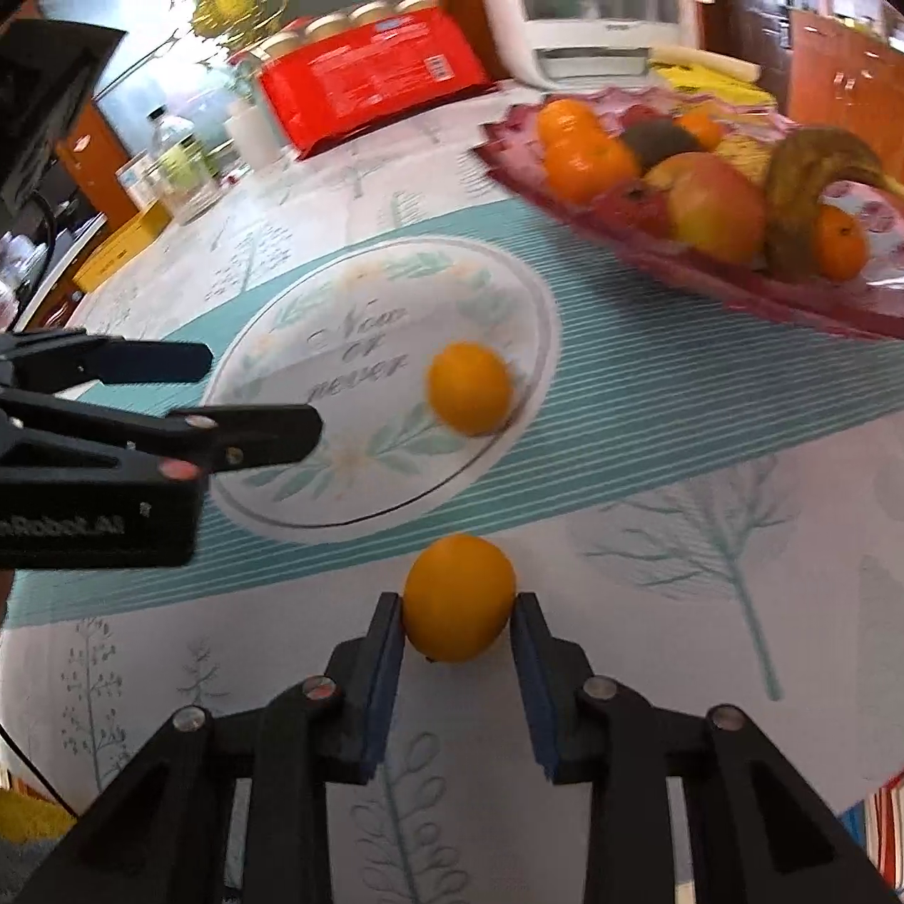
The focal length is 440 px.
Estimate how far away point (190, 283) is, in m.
0.324
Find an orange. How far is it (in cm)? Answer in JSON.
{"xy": [459, 571], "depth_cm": 11.3}
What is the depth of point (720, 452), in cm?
14.2
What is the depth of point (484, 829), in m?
0.106
